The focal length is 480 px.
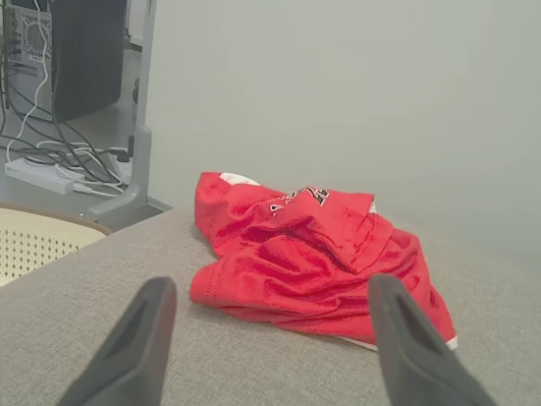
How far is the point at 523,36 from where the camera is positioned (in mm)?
701

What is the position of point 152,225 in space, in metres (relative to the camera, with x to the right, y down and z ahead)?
(-0.105, 0.021, 0.438)

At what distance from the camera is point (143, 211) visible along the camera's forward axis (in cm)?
111.2

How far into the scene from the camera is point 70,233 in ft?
2.79

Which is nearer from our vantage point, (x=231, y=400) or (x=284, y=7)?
(x=231, y=400)

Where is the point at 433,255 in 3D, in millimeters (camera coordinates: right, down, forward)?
(159, 52, 476)

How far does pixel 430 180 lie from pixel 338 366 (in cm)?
58.4

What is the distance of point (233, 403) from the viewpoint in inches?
10.10

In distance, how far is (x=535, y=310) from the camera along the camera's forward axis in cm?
40.4

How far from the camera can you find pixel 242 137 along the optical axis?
0.96 metres

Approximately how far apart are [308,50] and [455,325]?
615 millimetres

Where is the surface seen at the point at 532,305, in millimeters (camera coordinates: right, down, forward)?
(226, 89, 415)

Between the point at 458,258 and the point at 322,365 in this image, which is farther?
the point at 458,258

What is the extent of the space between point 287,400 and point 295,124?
0.69 m

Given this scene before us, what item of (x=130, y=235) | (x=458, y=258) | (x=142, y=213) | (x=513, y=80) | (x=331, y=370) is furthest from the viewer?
(x=142, y=213)

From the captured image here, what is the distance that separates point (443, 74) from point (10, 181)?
1.06m

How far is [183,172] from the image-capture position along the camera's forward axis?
1.06 metres

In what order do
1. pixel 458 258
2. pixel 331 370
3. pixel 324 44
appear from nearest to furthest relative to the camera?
pixel 331 370 → pixel 458 258 → pixel 324 44

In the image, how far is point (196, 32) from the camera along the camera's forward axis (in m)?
0.95

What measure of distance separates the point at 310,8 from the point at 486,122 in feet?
1.12

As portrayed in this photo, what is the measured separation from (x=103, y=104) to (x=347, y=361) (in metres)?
1.83

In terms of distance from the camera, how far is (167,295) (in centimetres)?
9.8

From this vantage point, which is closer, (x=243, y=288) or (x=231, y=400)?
(x=231, y=400)
